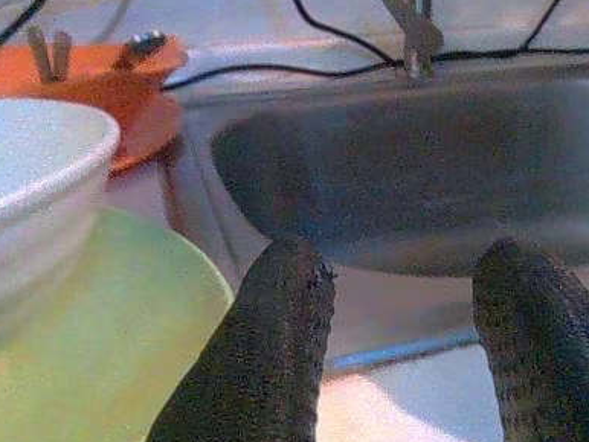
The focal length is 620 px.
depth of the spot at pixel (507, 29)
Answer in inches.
26.3in or so.
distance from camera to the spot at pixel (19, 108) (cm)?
Depth: 21.2cm.
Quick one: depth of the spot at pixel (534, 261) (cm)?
I'd say 8.7cm.
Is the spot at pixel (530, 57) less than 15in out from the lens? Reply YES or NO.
NO
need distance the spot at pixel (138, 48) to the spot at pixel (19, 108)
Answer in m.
I'd say 0.114m.
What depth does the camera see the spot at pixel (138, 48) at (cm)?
About 31.4cm.
